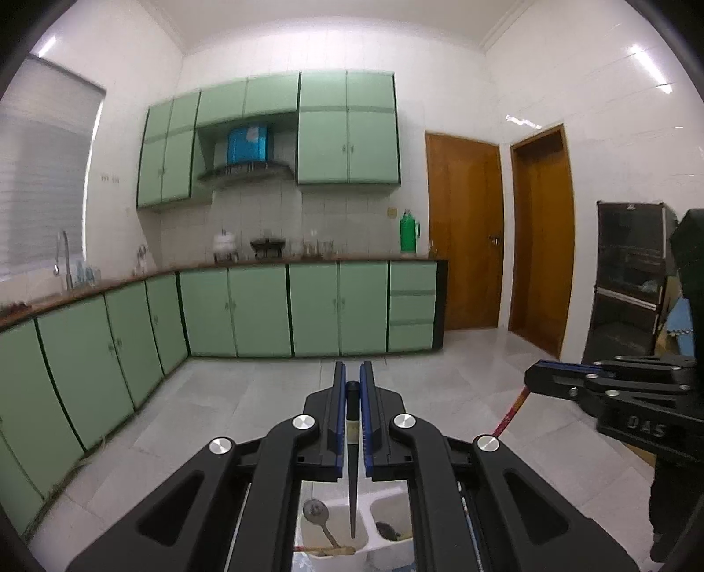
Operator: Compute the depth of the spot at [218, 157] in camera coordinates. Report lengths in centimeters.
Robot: 213.8 cm
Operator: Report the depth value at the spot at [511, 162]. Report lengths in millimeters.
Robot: 2196 mm
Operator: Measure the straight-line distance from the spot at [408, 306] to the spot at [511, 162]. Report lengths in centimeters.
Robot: 194.9 cm
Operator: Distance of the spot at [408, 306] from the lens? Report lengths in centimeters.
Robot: 201.5 cm
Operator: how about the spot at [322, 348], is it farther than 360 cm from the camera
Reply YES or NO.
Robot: NO
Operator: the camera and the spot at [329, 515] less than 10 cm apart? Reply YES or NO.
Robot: NO
